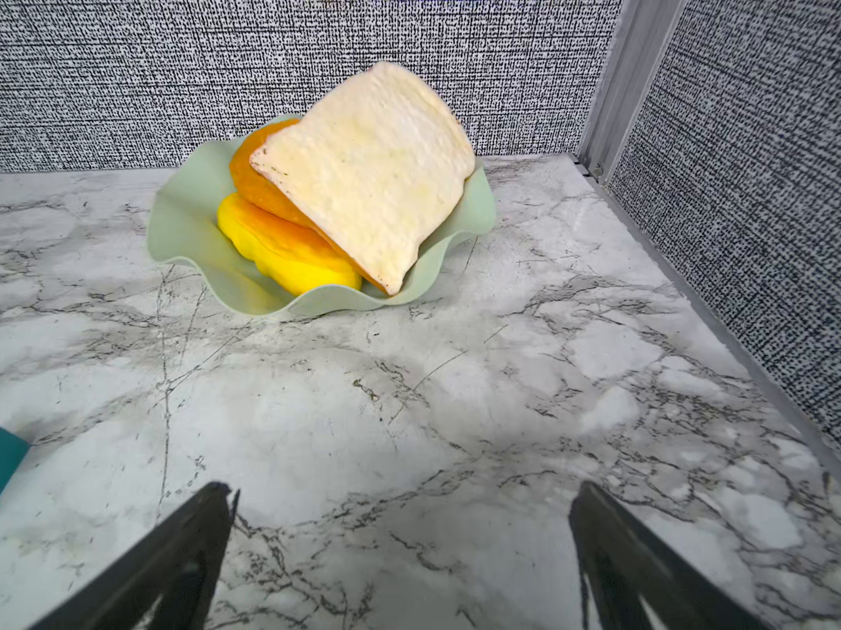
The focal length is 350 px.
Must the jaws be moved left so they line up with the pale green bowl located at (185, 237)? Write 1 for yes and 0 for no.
1
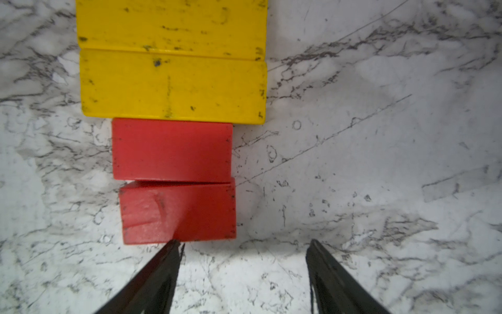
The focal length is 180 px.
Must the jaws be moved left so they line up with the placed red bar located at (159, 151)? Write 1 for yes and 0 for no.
1
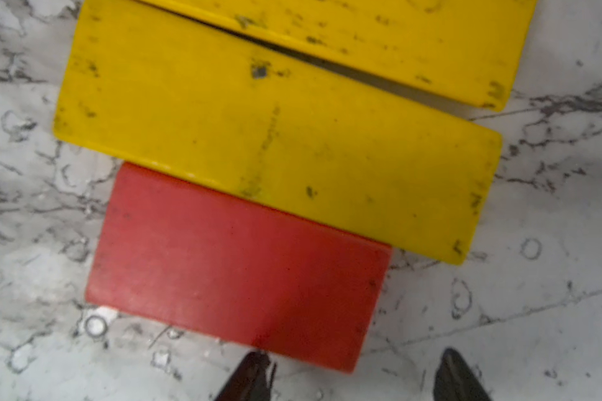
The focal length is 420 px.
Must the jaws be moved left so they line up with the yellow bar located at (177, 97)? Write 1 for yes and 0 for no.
1
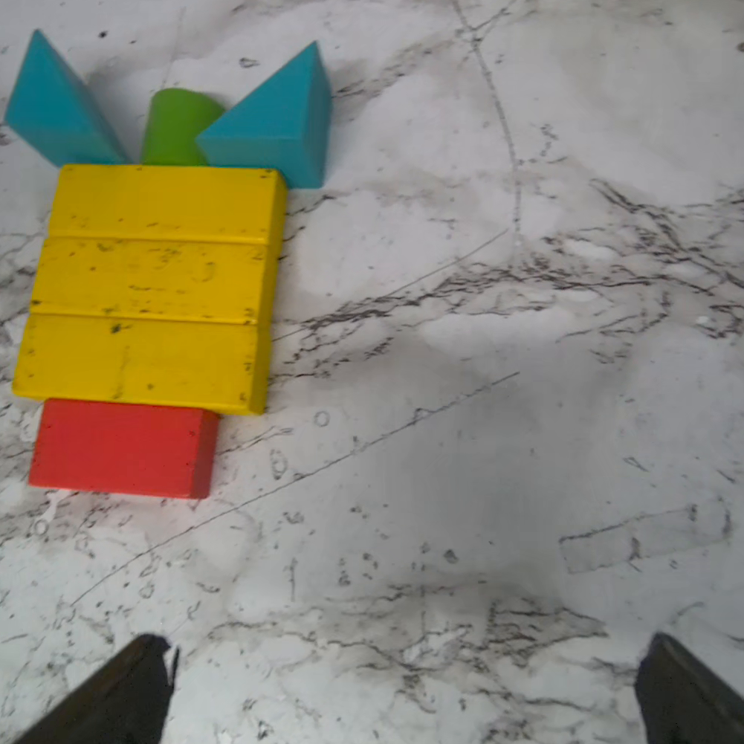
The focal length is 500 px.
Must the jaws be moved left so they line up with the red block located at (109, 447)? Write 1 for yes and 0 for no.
1
